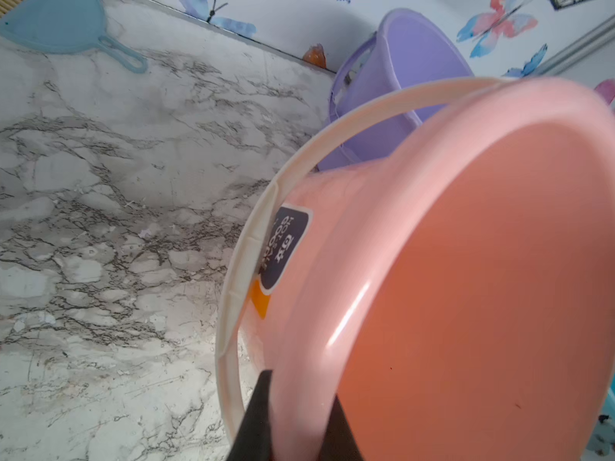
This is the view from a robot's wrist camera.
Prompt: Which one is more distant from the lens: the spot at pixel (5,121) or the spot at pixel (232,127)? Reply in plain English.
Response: Probably the spot at pixel (232,127).

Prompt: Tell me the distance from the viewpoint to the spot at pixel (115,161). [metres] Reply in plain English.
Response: The spot at pixel (115,161) sits about 0.270 m away.

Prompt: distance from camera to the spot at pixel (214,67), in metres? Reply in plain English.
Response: 0.373 m, roughly.

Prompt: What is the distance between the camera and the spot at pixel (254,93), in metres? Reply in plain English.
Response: Close to 0.399 m.

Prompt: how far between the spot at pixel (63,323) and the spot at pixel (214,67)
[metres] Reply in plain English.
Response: Somewhere around 0.351 m.

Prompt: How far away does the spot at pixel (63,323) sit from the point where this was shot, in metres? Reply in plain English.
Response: Roughly 0.213 m.

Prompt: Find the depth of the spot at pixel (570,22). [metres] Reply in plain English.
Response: It's about 0.555 m away.

